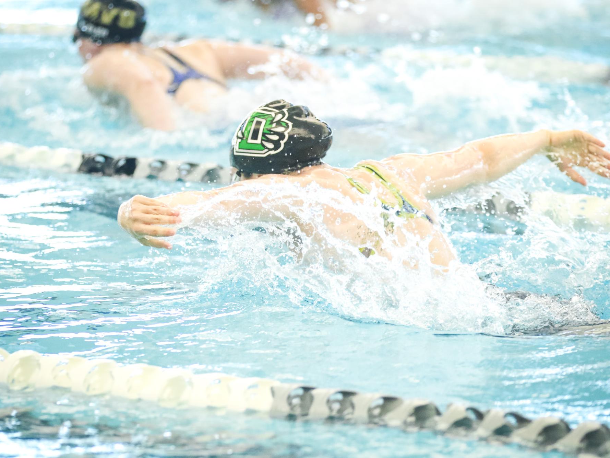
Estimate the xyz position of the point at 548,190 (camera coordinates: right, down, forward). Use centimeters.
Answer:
(133, -21, 795)

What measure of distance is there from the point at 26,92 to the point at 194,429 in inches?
309

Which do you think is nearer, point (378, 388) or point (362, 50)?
point (378, 388)

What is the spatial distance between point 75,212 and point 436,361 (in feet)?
11.0

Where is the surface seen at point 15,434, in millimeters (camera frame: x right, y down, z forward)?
(-802, 568, 4033)

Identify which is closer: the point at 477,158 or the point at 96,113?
the point at 477,158

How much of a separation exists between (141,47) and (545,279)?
4474mm

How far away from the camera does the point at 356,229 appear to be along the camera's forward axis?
480 cm

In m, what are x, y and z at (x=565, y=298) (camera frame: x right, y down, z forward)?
(0.99, 0.26, 5.53)

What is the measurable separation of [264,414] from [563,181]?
4.58 metres

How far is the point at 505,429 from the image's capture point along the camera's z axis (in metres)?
3.82

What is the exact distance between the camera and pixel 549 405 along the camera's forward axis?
13.5ft

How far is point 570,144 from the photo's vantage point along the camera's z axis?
5.91 m

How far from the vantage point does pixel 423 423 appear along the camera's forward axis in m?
3.95

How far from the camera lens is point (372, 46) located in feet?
50.7

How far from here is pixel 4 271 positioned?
6146mm

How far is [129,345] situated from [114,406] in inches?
24.7

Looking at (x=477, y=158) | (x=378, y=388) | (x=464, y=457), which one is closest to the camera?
(x=464, y=457)

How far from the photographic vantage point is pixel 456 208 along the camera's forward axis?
738cm

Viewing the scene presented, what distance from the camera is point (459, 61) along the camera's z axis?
13573 millimetres

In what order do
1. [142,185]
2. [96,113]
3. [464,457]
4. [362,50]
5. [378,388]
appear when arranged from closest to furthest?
[464,457], [378,388], [142,185], [96,113], [362,50]

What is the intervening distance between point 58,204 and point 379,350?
11.1 ft

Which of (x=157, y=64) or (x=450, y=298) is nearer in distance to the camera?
(x=450, y=298)
